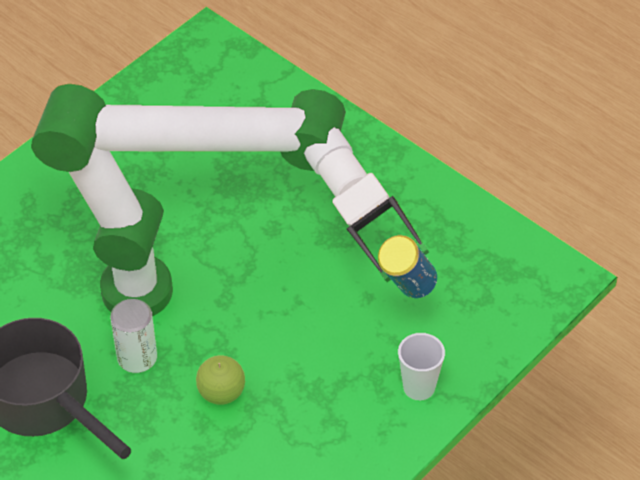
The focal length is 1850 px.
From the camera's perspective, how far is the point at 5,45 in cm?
469.7

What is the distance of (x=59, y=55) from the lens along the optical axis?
15.334 feet

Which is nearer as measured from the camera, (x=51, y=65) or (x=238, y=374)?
(x=238, y=374)

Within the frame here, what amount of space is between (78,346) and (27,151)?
0.52 meters

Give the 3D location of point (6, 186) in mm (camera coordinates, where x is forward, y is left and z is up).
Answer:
(3282, 558, 95)

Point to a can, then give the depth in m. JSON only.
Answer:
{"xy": [407, 267], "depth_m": 2.852}

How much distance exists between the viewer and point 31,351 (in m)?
3.05

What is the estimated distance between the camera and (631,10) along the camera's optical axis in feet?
15.63

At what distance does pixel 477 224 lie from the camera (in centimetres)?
322.3

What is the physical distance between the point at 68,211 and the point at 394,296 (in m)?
0.60

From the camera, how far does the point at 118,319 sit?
2948mm

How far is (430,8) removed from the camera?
4773 millimetres

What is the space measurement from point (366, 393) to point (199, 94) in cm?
72.8

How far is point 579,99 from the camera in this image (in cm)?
457.2

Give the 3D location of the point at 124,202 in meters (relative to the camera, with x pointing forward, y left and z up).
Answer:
(2.921, 0.309, 0.059)

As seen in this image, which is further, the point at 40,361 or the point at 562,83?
the point at 562,83

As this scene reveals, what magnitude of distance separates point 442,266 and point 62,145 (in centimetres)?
73.4

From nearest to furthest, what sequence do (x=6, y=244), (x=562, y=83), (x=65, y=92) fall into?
(x=65, y=92) → (x=6, y=244) → (x=562, y=83)
